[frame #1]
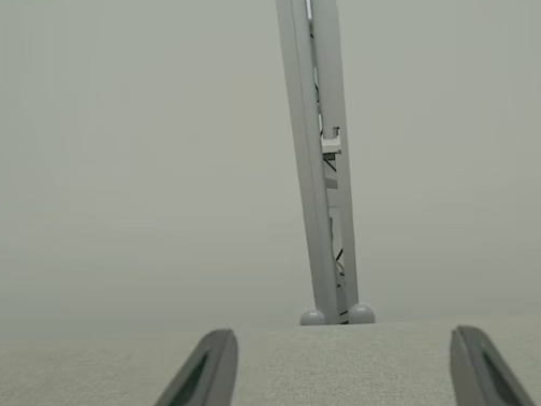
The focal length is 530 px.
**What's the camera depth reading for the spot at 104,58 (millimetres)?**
737 mm

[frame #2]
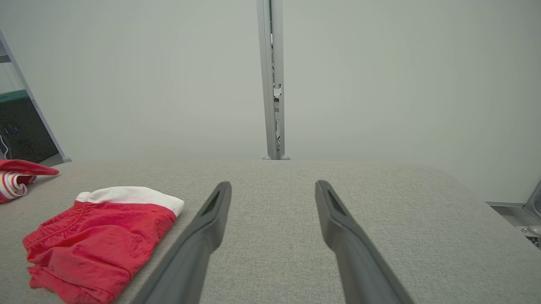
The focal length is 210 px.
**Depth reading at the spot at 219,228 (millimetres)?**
82 mm

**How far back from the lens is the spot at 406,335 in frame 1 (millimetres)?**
446 mm

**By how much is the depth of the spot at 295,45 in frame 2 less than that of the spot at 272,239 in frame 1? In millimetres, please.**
137 mm

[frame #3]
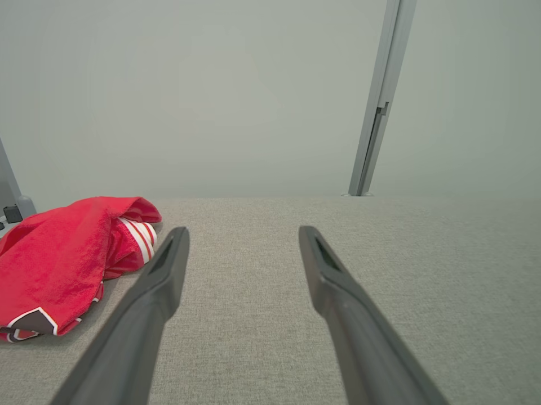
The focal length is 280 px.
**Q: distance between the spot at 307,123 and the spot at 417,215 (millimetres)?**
394 mm

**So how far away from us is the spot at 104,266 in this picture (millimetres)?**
264 mm

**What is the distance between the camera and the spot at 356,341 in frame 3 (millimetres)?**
62 mm

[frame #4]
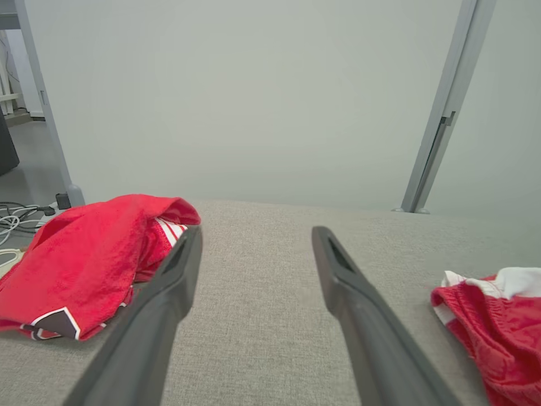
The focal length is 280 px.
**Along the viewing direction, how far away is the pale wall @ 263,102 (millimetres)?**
683 mm

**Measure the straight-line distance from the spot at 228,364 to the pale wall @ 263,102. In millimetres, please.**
602 mm

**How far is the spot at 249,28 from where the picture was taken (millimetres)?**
616 mm

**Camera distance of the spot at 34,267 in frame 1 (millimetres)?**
846 mm

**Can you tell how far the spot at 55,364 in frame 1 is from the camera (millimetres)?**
475 mm

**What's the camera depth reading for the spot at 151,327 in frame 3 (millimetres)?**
65 mm

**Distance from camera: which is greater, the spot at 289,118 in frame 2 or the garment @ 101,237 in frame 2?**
The spot at 289,118 in frame 2

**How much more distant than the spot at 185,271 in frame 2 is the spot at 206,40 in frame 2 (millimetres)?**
590 mm

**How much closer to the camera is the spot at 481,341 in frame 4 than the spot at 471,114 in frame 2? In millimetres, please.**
446 mm

